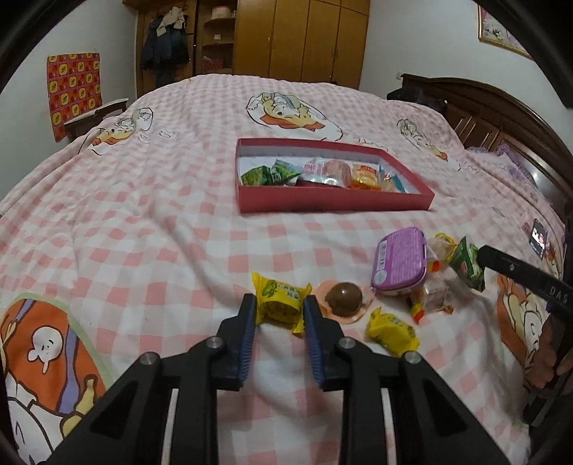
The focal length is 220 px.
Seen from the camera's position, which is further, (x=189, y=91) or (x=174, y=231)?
(x=189, y=91)

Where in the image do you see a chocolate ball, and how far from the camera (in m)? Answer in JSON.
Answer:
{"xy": [344, 297], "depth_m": 0.143}

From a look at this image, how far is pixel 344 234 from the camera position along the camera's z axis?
19.7cm

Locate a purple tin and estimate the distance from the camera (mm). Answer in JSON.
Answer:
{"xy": [399, 261], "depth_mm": 152}

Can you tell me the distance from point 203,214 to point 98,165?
306 millimetres

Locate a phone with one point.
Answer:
(538, 243)

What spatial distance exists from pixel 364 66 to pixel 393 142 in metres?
2.568

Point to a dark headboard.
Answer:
(501, 118)

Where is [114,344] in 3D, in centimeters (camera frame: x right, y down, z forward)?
(-10.5, 6.6, 10.2)

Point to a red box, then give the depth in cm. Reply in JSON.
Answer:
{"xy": [333, 204], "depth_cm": 23.9}

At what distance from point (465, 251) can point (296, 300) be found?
0.532 feet

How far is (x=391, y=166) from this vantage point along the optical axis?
0.354 m

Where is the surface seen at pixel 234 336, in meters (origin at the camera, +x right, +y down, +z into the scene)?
(-0.018, 0.039, 0.086)

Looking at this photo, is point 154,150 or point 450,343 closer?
point 450,343

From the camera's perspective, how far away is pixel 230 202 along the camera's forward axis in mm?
238

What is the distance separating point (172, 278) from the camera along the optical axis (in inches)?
5.60

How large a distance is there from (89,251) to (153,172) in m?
0.162

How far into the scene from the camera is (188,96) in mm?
535

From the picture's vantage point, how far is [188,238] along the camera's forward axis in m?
0.170

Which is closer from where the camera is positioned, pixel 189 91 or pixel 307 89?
pixel 189 91

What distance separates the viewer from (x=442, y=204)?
27.3 cm

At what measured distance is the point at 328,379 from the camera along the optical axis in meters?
0.065

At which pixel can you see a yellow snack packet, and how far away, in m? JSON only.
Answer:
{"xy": [281, 308], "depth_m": 0.119}
